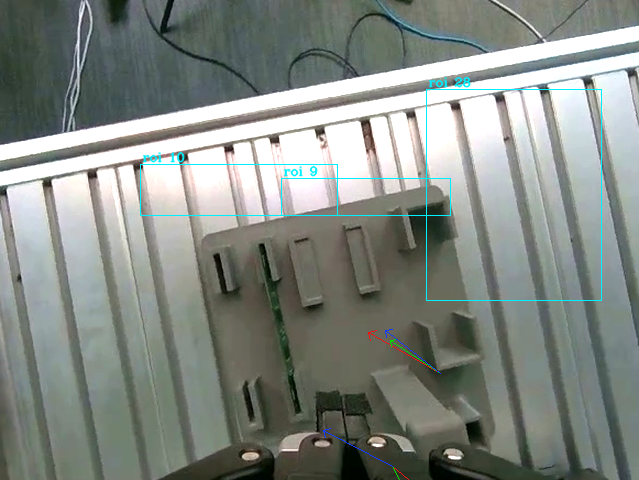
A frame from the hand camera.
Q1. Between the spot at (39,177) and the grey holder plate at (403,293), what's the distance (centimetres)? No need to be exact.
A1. Just about 32 centimetres.

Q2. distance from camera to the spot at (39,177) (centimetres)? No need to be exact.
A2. Roughly 37 centimetres.

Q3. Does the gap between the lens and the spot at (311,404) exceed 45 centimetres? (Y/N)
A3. N

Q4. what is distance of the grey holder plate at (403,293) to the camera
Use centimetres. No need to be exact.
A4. The grey holder plate at (403,293) sits about 36 centimetres away.

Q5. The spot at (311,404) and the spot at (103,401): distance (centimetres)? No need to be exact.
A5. My estimate is 18 centimetres.

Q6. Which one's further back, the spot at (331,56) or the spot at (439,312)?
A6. The spot at (331,56) is further away.

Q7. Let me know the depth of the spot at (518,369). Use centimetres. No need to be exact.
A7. Maybe 37 centimetres.

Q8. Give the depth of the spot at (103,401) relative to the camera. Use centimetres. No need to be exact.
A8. About 36 centimetres from the camera.

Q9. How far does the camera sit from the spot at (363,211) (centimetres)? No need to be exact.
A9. Estimated at 36 centimetres.

